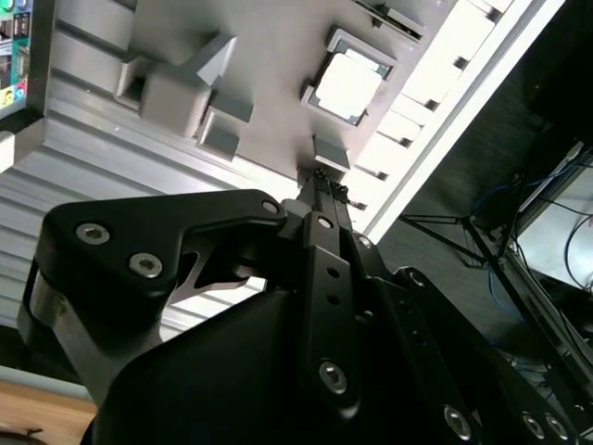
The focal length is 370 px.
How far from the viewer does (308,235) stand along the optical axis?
4.27 inches

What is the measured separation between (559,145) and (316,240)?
1.34 metres

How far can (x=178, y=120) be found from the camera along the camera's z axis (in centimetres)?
18.6

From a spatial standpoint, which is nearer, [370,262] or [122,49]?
[370,262]

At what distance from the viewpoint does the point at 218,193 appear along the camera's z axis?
0.10 m

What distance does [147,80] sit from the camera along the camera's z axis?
176 mm

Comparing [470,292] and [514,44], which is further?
[470,292]

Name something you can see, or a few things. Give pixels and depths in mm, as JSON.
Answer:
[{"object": "cpu", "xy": [347, 85], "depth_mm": 296}]

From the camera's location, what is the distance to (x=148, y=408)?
52 millimetres

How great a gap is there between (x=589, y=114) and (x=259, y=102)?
1.08 m

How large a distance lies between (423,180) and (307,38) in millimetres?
178

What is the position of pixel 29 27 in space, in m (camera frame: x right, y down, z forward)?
(-0.200, -0.145, 0.274)

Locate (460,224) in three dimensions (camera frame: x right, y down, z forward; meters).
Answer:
(0.581, 0.014, 1.290)

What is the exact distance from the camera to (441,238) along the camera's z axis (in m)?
1.18

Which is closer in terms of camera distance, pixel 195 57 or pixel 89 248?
pixel 89 248

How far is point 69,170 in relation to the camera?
36.3 cm

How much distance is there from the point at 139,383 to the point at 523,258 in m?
1.24

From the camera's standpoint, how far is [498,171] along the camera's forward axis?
128.9 cm
